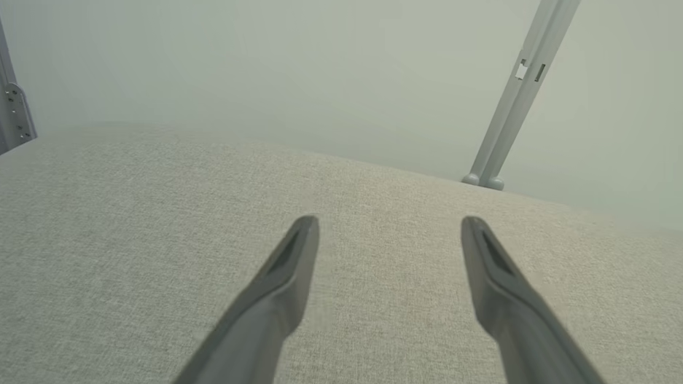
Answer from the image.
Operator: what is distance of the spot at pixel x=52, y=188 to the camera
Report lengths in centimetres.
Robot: The depth is 32.8 centimetres.
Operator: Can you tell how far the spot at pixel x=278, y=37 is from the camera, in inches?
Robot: Roughly 27.0 inches from the viewpoint.
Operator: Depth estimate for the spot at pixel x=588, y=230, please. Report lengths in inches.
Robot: 16.3 inches.
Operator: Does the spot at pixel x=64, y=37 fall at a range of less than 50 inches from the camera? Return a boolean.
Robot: True
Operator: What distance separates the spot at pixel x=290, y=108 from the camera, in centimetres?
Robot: Roughly 75.5 centimetres from the viewpoint.
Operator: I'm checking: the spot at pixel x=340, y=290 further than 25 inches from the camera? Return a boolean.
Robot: False
